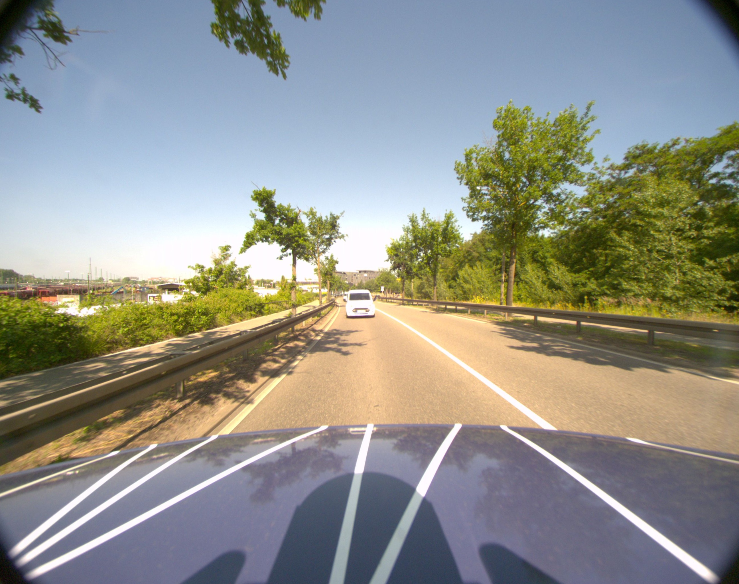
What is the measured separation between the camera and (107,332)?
661cm

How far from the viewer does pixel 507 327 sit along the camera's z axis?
1074 cm

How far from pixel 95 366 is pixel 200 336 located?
12.8 feet

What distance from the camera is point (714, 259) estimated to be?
1350 centimetres

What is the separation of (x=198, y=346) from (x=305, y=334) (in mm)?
3337

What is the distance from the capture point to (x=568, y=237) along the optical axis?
80.1 ft

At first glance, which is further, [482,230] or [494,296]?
[494,296]

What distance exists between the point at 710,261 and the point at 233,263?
2720 centimetres

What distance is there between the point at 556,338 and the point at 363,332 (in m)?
6.74

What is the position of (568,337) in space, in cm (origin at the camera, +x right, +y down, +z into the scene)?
(639, 137, 842)

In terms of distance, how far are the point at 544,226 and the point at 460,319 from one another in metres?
6.20

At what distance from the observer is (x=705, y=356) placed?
19.2 ft

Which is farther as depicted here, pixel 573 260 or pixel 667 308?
pixel 573 260

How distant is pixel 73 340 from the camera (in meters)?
5.58

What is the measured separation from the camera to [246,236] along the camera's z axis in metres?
10.7

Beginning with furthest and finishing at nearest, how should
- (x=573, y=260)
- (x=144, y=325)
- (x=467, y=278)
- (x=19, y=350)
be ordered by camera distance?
(x=467, y=278) > (x=573, y=260) > (x=144, y=325) > (x=19, y=350)

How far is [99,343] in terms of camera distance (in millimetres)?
6276

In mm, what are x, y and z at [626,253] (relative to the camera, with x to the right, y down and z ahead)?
(13609, -2219, 13797)

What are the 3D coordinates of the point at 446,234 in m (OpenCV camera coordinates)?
(6.41, -5.13, 22.00)

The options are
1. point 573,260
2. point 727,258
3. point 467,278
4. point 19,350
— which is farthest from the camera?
point 467,278

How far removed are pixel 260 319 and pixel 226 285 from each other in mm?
6472

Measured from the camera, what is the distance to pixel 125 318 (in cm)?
727

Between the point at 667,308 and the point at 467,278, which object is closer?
the point at 667,308
